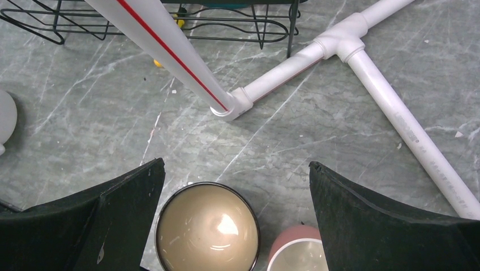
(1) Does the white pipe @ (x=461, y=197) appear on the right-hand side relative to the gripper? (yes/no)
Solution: Yes
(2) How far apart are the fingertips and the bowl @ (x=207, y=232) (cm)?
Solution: 22.1 centimetres
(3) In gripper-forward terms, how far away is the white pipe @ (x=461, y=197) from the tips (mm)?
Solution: 47 millimetres
